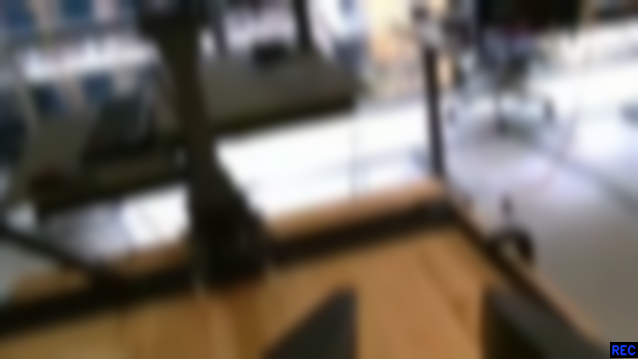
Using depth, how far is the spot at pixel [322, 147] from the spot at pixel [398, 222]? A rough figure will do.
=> 2.8 m
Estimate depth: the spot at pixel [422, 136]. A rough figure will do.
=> Approximately 3.7 m.
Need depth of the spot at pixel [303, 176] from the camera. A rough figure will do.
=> 3.4 m from the camera.
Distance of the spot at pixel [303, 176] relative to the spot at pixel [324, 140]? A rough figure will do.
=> About 0.6 m.
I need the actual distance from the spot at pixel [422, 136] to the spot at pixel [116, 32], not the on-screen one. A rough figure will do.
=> Around 2.0 m.
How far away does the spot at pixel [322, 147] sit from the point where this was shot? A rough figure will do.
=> Roughly 3.8 m.
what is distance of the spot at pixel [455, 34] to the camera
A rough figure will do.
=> Around 2.7 m.
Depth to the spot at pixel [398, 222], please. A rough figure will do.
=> About 1.0 m from the camera.
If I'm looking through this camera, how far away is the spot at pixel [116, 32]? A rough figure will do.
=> 3.8 m from the camera.
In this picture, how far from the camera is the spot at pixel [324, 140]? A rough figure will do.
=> I'd say 3.9 m.
